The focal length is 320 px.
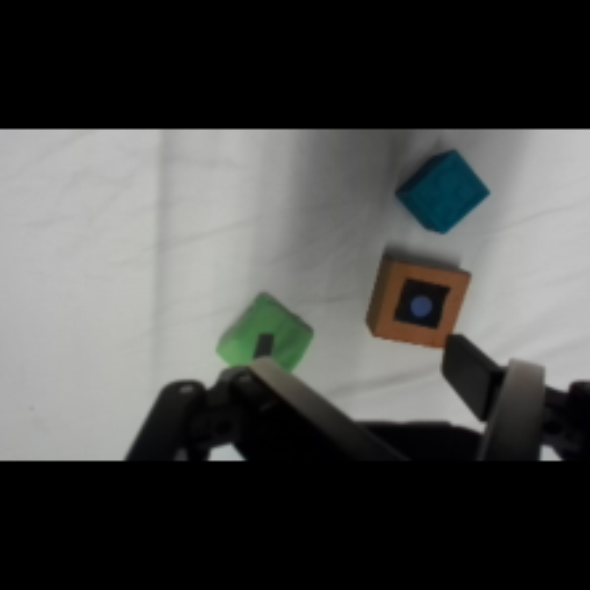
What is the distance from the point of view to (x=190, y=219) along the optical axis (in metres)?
0.368

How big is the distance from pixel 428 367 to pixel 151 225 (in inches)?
15.06

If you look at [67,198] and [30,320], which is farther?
[30,320]

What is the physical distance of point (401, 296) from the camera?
13.77 inches

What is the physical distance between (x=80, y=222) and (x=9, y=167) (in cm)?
9.2

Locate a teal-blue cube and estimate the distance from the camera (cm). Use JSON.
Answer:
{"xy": [443, 190], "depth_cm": 31.3}

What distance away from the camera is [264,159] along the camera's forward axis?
1.150 feet

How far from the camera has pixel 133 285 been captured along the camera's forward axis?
1.272 ft

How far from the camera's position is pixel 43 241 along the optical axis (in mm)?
375

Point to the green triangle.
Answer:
(267, 333)

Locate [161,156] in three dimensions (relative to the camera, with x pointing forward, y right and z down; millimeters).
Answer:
(351, -148, -157)

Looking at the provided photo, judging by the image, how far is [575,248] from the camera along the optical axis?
371 mm

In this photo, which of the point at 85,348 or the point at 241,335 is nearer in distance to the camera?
the point at 241,335

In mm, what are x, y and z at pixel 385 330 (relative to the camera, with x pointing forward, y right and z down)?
(360, 101, 36)

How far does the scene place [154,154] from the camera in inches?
13.79

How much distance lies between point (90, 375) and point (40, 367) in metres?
0.065

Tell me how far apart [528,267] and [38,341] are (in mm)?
612

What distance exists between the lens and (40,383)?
0.423m
